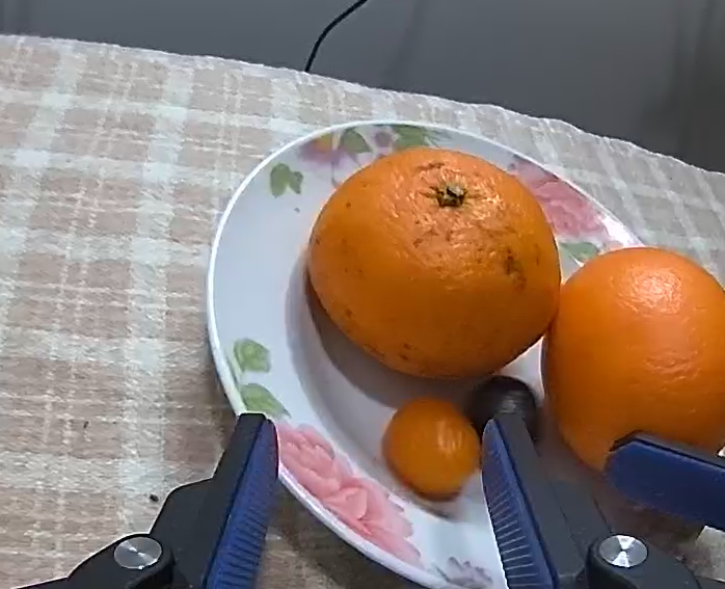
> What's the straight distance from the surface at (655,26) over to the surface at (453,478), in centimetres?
Around 48 centimetres
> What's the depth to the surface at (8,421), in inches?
Around 6 inches
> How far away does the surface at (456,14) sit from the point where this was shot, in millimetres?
Around 443 millimetres
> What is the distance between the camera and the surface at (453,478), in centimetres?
Around 16 centimetres
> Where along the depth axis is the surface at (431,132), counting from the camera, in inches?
Around 9 inches
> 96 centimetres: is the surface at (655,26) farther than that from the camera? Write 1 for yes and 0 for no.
0
